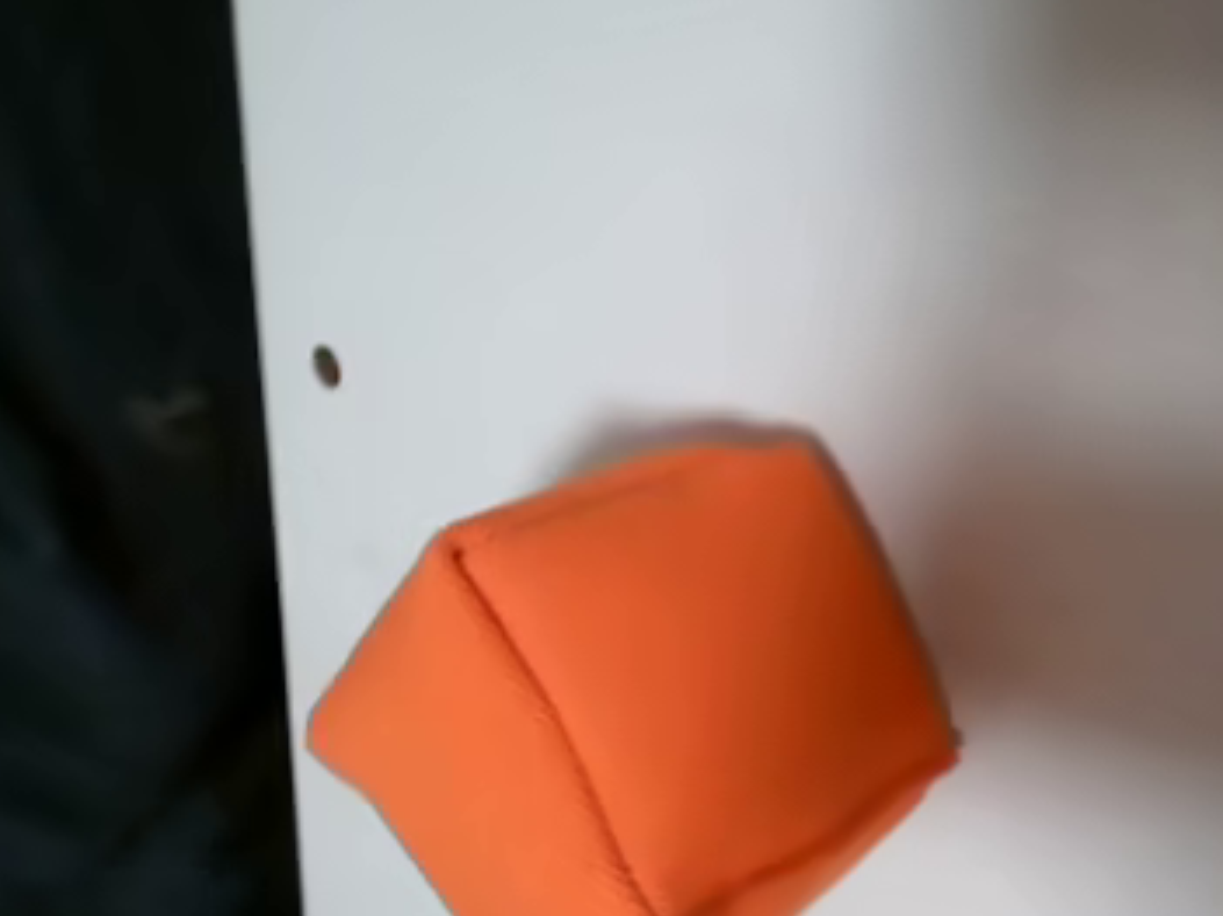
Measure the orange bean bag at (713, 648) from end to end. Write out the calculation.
True size ≈ 7.5 cm
Edges: (430, 877), (867, 525)
Apparent size = √((867 - 430)² + (877 - 525)²) = 561 px
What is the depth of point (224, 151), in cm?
30.0
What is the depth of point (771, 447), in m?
0.163
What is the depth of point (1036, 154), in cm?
14.0
